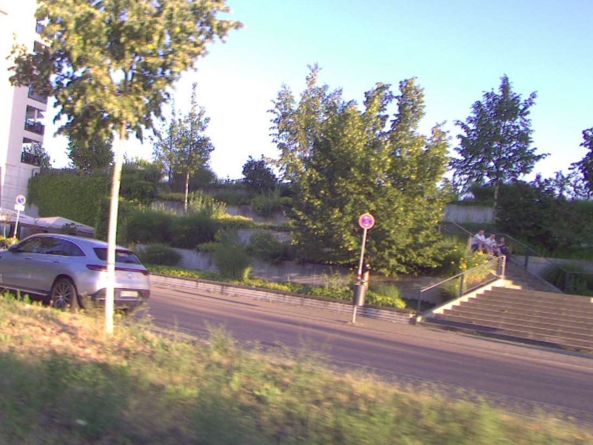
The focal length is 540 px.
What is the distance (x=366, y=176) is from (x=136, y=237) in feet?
46.0

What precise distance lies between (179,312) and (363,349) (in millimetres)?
5398

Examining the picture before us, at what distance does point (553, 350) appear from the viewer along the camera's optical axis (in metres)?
14.9

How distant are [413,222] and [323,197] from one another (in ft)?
11.9

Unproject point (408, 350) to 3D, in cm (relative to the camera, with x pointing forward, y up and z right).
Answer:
(1220, -282, 255)

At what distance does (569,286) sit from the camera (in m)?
21.0

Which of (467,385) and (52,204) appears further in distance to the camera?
(52,204)

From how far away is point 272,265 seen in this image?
76.4 ft

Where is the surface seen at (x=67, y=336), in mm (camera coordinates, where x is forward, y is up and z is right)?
(7451, -1582, -3334)

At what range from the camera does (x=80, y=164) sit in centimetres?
4810

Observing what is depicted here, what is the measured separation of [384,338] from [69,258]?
25.9 ft

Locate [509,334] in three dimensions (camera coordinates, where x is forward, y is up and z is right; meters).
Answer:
(16.41, -3.27, 6.39)

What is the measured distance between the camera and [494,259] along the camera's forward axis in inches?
877

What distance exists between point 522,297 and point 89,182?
36.1m

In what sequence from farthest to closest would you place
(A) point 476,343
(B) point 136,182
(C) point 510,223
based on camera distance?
1. (B) point 136,182
2. (C) point 510,223
3. (A) point 476,343

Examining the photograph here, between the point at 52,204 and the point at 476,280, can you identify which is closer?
the point at 476,280

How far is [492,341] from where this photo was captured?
15644 millimetres

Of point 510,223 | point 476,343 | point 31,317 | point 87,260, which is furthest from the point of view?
point 510,223

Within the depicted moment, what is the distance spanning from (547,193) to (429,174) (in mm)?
8544

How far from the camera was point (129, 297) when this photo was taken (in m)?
11.0

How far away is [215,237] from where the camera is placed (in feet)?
78.8

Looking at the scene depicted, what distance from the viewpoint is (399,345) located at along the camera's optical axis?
42.0ft
